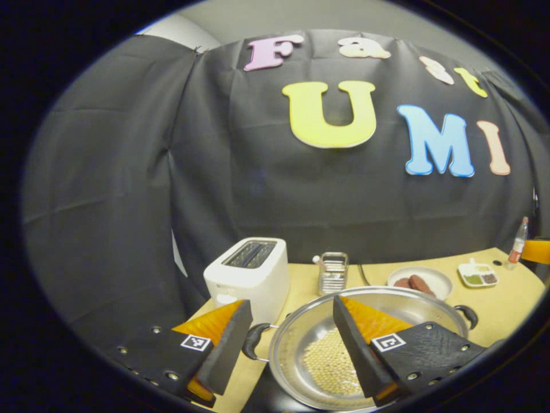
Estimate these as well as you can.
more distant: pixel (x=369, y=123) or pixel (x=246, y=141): pixel (x=246, y=141)
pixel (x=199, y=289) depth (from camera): 789 millimetres
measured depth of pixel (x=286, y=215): 663 millimetres
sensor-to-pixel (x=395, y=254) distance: 594 millimetres
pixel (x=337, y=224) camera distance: 628 millimetres
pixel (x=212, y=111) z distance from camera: 663 millimetres
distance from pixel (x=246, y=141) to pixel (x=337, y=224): 488 millimetres
